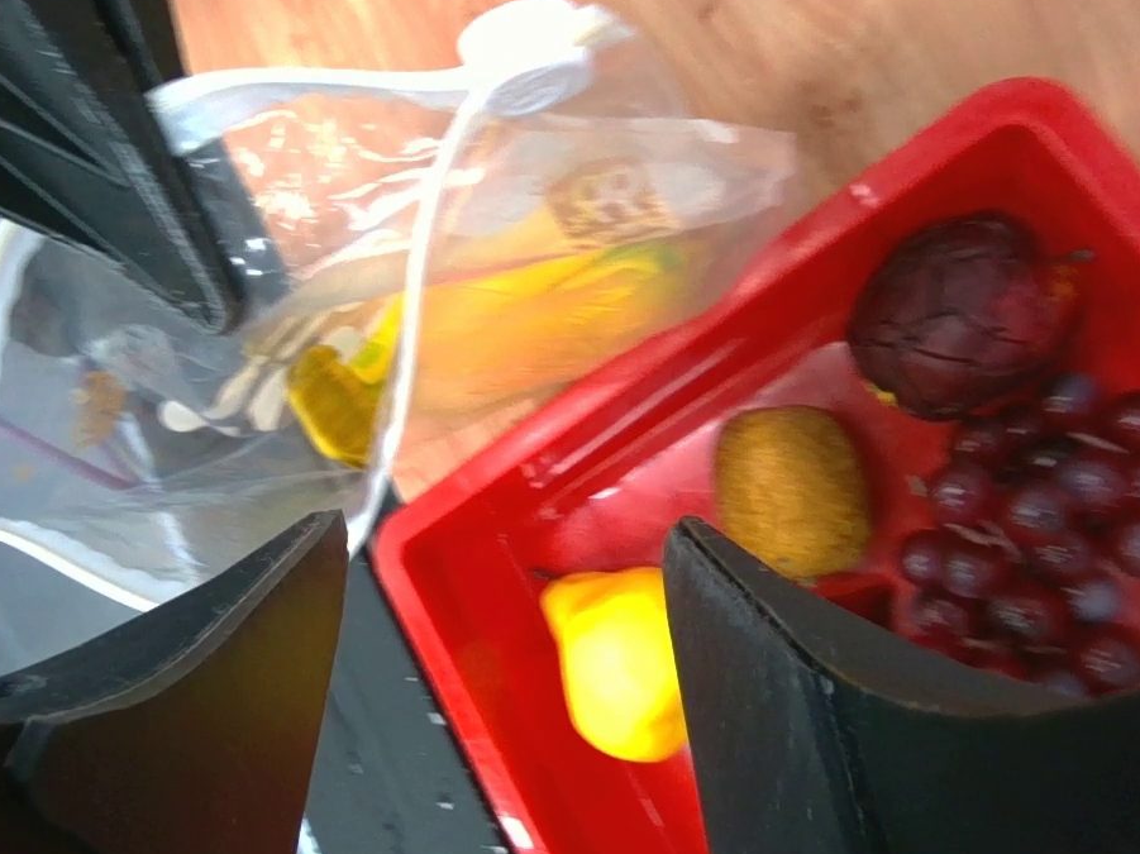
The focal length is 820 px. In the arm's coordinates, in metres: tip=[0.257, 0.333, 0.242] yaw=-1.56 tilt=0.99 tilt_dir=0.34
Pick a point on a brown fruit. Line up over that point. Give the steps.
Brown fruit: at (791, 490)
Going straight down, the gripper lands at: (720, 488)
Error right in the picture ≈ 0.026 m
Error up in the picture ≈ 0.000 m
Picture right, in the arm's axes = (cos(yaw), sin(yaw)) = (cos(-1.56), sin(-1.56)) = (0.011, -1.000)
Picture up, in the arm's axes = (-sin(yaw), cos(yaw)) = (1.000, 0.011)
Move = error right * picture right + error up * picture up = 0.026 * (0.011, -1.000) + 0.000 * (1.000, 0.011) = (0.000, -0.026) m
Target = tip + move = (0.257, 0.333) + (0.000, -0.026) = (0.257, 0.307) m
Length of the move = sqrt(0.000^2 + (-0.026)^2) = 0.026 m
Lined up before the move (within 0.02 m)? 0.026 >= 0.02, so no
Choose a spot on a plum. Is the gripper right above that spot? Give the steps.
Plum: at (959, 314)
Going straight down, the gripper lands at: (720, 488)
Error right in the picture ≈ 0.081 m
Error up in the picture ≈ 0.056 m
Picture right, in the arm's axes = (cos(yaw), sin(yaw)) = (cos(-1.56), sin(-1.56)) = (0.011, -1.000)
Picture up, in the arm's axes = (-sin(yaw), cos(yaw)) = (1.000, 0.011)
Move = error right * picture right + error up * picture up = 0.081 * (0.011, -1.000) + 0.056 * (1.000, 0.011) = (0.057, -0.080) m
Target = tip + move = (0.257, 0.333) + (0.057, -0.080) = (0.314, 0.253) m
Length of the move = sqrt(0.057^2 + (-0.080)^2) = 0.098 m
Lined up (within 0.02 m)? 0.098 >= 0.02, so no
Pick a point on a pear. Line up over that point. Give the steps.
Pear: at (616, 655)
Going straight down, the gripper lands at: (720, 488)
Error right in the picture ≈ -0.035 m
Error up in the picture ≈ -0.063 m
Picture right, in the arm's axes = (cos(yaw), sin(yaw)) = (cos(-1.56), sin(-1.56)) = (0.011, -1.000)
Picture up, in the arm's axes = (-sin(yaw), cos(yaw)) = (1.000, 0.011)
Move = error right * picture right + error up * picture up = -0.035 * (0.011, -1.000) + (-0.063) * (1.000, 0.011) = (-0.063, 0.034) m
Target = tip + move = (0.257, 0.333) + (-0.063, 0.034) = (0.194, 0.367) m
Length of the move = sqrt((-0.063)^2 + 0.034^2) = 0.072 m
Lined up before the move (within 0.02 m)? 0.072 >= 0.02, so no
